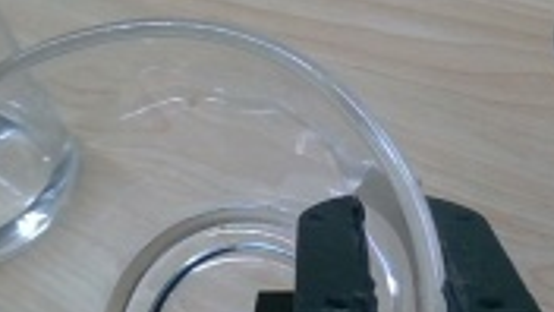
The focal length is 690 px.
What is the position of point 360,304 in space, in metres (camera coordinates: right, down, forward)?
(0.010, 0.017, 0.077)

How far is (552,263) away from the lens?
0.667ft

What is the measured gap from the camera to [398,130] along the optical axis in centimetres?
24.1

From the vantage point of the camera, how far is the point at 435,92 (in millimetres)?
247

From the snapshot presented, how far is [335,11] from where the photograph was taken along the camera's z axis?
278mm

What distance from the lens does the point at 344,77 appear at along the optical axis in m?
0.258

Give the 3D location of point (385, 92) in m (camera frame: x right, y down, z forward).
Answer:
(0.040, -0.023, 0.251)

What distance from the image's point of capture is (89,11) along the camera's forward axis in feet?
0.993

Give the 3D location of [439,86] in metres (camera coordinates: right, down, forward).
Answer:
(0.059, -0.025, 0.248)

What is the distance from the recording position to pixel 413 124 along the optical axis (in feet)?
0.791

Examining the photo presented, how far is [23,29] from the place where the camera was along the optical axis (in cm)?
30.4

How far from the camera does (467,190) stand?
0.223 meters
